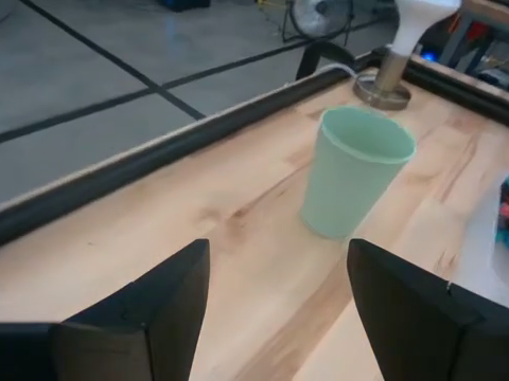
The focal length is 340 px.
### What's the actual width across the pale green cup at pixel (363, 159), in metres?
About 0.069 metres

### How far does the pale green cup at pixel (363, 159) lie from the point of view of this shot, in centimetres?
About 25.6 centimetres

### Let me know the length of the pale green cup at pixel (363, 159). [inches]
About 4.8 inches

